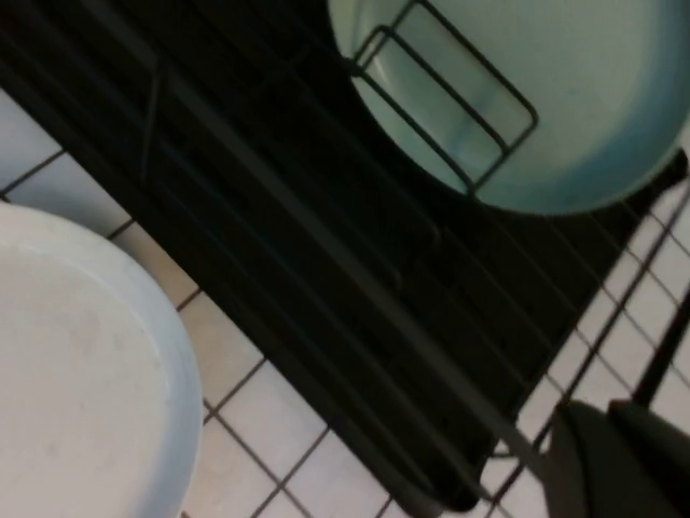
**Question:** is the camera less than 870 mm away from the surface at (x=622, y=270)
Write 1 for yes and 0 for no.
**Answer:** 1

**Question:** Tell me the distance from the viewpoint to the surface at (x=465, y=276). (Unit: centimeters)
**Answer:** I'd estimate 39.7 cm.

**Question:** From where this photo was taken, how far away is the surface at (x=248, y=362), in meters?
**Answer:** 0.338 m.

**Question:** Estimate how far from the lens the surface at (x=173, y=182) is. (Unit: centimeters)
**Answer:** Looks like 33.8 cm.

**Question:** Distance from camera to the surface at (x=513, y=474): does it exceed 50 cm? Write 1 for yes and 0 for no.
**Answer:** 0

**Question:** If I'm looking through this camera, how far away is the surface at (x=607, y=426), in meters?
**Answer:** Depth: 0.101 m.

